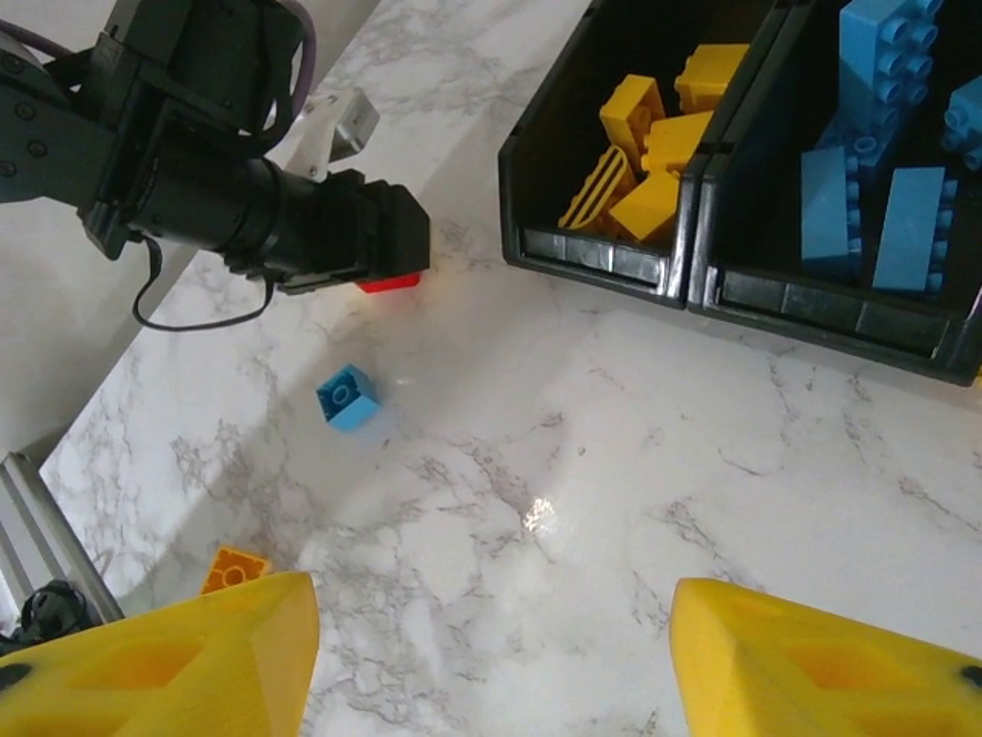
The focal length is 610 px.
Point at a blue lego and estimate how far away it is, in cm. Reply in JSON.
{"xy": [346, 398], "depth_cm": 39.7}
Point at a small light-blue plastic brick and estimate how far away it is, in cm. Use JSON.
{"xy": [830, 188], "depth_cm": 28.6}
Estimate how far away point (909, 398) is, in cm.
26.5
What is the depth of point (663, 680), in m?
0.263
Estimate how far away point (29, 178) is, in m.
0.234
